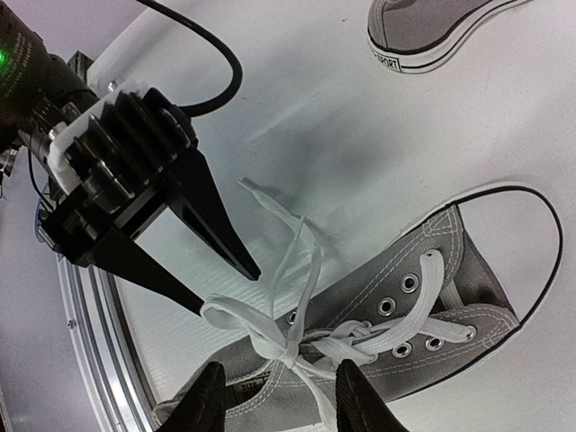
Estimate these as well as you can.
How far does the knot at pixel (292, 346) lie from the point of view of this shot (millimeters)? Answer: 126 mm
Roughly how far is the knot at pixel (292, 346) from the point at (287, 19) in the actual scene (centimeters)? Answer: 29 cm
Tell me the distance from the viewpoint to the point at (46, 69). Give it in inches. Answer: 5 in
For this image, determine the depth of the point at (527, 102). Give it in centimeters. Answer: 16 cm
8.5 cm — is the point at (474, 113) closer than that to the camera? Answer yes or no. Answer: no
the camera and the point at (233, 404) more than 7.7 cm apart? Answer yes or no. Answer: yes
